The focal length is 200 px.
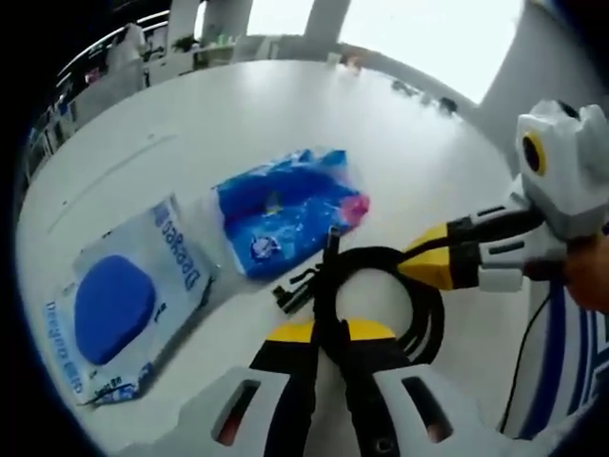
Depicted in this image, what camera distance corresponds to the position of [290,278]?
0.471 feet

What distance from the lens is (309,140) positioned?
10.04 inches

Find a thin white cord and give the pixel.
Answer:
(147, 149)

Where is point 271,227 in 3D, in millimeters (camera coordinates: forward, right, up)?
(146, -38, 6)

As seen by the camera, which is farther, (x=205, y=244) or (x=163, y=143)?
(x=163, y=143)

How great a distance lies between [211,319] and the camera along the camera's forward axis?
0.370 ft

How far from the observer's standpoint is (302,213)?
0.540 ft

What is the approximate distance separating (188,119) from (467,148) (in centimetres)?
75.5

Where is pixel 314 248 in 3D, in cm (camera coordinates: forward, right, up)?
(15.6, -0.7, -1.0)

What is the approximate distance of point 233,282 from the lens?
13.1 centimetres

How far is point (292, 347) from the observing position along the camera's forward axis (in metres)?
0.08

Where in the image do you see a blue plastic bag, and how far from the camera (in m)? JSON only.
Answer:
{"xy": [280, 215], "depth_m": 0.156}

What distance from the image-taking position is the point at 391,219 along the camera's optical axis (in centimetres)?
20.2

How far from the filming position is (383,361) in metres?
0.06

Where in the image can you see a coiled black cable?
[385, 286]

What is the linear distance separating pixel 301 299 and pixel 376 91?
727mm

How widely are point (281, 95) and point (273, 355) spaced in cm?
44.8

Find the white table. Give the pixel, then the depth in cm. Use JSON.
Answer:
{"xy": [238, 123], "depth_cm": 25.1}

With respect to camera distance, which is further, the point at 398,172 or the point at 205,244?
the point at 398,172

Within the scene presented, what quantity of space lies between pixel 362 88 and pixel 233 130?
1.756ft

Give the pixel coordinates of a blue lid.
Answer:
(123, 300)
